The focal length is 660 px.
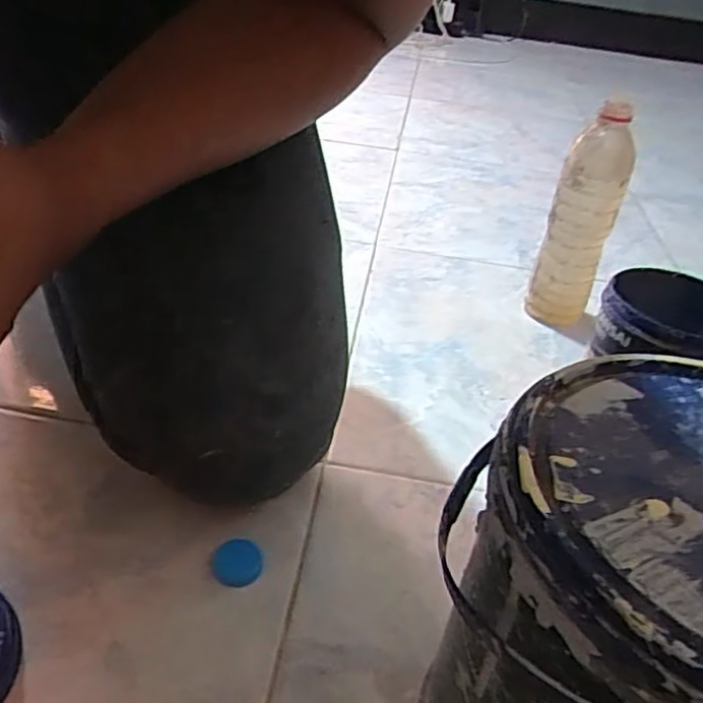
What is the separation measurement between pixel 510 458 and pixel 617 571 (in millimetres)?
51

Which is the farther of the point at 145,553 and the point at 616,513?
the point at 145,553

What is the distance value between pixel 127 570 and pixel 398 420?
23.8cm

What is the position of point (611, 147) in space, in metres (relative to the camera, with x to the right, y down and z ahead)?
(0.236, -0.186, 0.603)

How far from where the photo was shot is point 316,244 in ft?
1.441

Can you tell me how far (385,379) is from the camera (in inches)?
23.34

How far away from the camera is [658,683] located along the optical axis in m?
0.173

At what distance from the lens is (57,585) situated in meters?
0.388

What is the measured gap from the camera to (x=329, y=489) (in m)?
0.480

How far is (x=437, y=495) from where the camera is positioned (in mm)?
481

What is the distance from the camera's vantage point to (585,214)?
0.642m

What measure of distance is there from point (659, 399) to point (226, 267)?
233mm

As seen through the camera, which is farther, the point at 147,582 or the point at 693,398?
the point at 147,582

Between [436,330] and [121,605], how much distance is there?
1.317ft

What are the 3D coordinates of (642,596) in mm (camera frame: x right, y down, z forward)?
(81, 69, 185)

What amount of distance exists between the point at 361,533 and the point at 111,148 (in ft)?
0.944

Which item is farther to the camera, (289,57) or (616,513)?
(289,57)

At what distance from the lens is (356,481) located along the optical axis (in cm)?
49.4

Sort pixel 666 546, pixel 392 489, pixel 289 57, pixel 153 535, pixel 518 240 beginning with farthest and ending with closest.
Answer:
pixel 518 240, pixel 392 489, pixel 153 535, pixel 289 57, pixel 666 546

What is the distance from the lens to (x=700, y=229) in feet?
3.194

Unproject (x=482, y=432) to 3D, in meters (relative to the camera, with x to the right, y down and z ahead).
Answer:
(0.105, 0.065, 0.534)

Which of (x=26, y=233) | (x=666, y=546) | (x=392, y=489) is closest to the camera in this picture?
(x=666, y=546)

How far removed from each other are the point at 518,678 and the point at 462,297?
1.792ft
